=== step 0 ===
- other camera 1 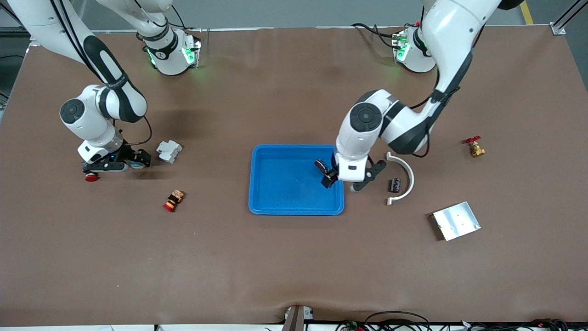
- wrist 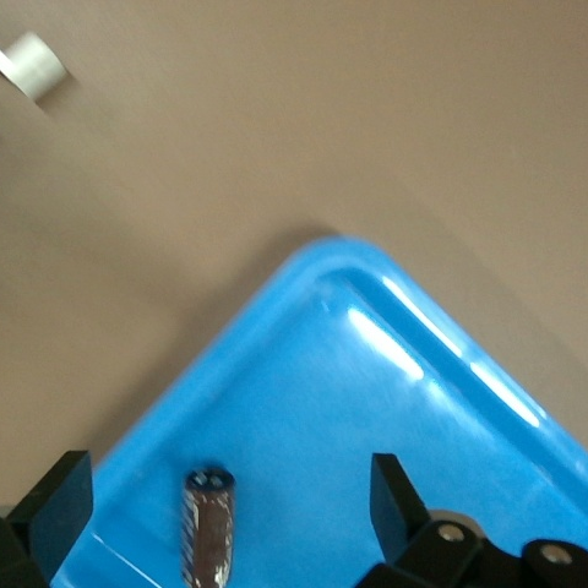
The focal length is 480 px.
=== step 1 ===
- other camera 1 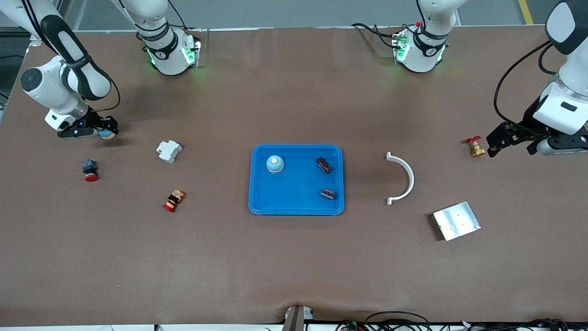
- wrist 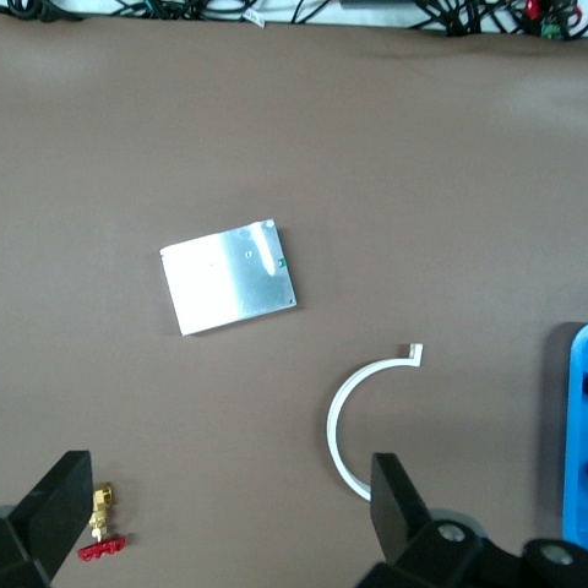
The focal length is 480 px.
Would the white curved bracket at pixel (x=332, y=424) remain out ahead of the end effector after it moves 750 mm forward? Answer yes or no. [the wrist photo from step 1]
No.
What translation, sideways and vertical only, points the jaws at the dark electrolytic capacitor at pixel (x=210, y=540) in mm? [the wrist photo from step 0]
Left 19 mm / down 83 mm.
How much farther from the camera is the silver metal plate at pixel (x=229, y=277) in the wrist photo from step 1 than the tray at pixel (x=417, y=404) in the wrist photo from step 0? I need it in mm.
237 mm.
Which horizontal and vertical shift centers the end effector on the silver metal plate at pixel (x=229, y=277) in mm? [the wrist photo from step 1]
Left 25 mm / up 54 mm.
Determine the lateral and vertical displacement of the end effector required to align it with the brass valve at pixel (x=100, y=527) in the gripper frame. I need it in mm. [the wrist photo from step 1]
Left 171 mm / down 226 mm.
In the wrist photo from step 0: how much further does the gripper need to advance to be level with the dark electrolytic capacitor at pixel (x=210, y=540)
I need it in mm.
96 mm.
